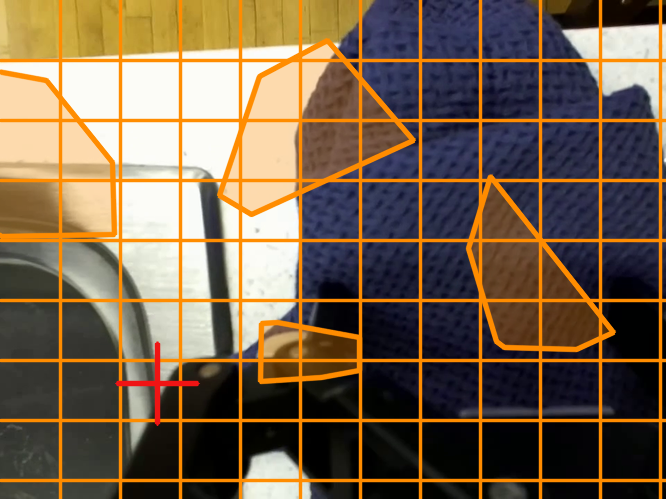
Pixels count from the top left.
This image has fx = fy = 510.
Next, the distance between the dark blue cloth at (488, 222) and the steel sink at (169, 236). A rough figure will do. 0.12 metres
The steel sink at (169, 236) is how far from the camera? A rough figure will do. 0.20 metres
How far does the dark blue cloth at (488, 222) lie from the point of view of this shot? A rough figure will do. 0.14 metres
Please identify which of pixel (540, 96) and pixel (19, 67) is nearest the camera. pixel (540, 96)
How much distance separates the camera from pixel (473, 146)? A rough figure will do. 0.14 metres
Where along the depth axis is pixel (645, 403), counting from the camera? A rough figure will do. 0.15 metres
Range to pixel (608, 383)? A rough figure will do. 0.15 metres
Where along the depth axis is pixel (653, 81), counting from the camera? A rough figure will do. 0.15 metres
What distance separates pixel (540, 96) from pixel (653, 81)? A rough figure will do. 0.05 metres
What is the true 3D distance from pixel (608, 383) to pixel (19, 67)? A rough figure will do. 0.24 metres
